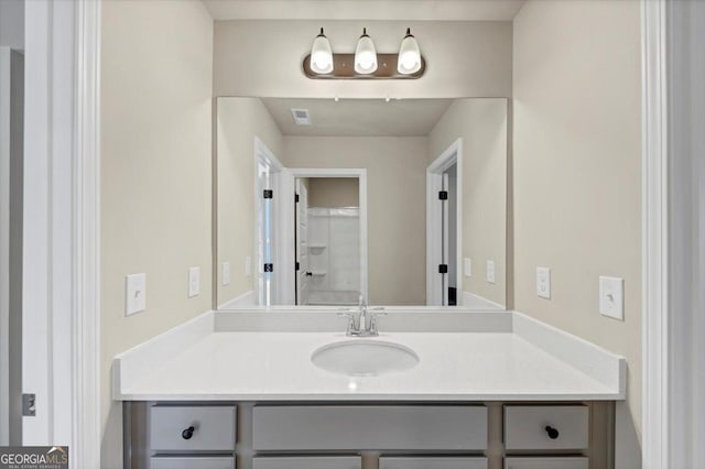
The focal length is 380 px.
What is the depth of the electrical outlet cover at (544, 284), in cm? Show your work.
Endpoints: (543, 266), (543, 298)
Real size: about 12.3 cm
Size in the image = 298 - 266 = 32 px
Distance from the camera = focal length * real size / size in the image = 380 * 12.3 / 32 = 146.1 cm
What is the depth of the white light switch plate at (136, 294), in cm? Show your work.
Endpoints: (136, 273), (135, 314)
Real size: about 12.2 cm
Size in the image = sqrt((136 - 135)^2 + (314 - 273)^2) = 41 px
Distance from the camera = focal length * real size / size in the image = 380 * 12.2 / 41 = 113.1 cm
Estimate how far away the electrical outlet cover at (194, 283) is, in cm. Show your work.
Endpoints: (194, 266), (193, 296)
Real size: about 12.5 cm
Size in the image = sqrt((194 - 193)^2 + (296 - 266)^2) = 30 px
Distance from the camera = focal length * real size / size in the image = 380 * 12.5 / 30 = 158.3 cm
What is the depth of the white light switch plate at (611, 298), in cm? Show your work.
Endpoints: (611, 276), (611, 318)
Real size: about 12.0 cm
Size in the image = 318 - 276 = 42 px
Distance from the camera = focal length * real size / size in the image = 380 * 12.0 / 42 = 108.6 cm
